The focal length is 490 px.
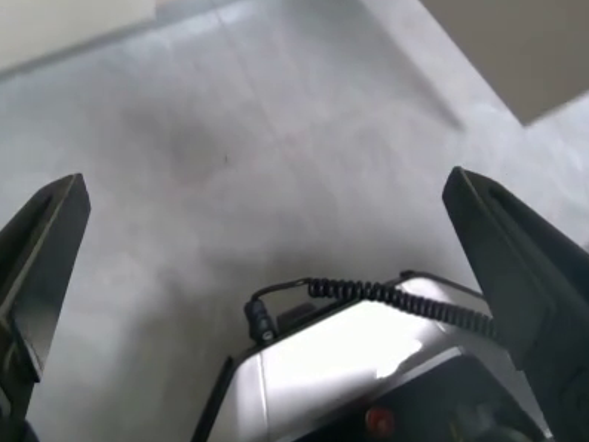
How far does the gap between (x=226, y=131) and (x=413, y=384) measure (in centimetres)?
48.3

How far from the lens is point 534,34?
666mm

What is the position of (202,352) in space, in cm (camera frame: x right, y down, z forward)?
(-14.4, 20.1, 73.0)

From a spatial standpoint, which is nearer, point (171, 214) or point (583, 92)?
point (583, 92)

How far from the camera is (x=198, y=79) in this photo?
79.8 cm

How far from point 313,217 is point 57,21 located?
0.48 m

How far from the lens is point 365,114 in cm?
86.0

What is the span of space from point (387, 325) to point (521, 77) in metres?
0.43

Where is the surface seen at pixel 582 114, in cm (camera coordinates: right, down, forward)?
(53.2, -19.9, 96.4)

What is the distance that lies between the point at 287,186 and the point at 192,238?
180 mm

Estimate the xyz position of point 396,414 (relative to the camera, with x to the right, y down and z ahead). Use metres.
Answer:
(0.100, 0.195, 0.506)

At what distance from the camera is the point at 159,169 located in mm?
756

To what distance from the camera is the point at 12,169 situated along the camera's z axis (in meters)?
0.70

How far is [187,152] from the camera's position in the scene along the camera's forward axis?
2.537 feet

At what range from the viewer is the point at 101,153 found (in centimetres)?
73.6

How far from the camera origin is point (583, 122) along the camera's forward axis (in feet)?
3.16

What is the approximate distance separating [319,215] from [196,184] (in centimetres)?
21.0

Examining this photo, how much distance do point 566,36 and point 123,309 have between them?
703 mm

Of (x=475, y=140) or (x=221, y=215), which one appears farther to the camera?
(x=475, y=140)

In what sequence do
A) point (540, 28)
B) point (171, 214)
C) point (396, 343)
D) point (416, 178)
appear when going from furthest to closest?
1. point (416, 178)
2. point (171, 214)
3. point (540, 28)
4. point (396, 343)

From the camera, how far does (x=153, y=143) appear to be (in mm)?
761

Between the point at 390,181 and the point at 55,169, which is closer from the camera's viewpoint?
the point at 55,169

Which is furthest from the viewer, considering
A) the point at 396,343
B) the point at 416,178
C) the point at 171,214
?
the point at 416,178
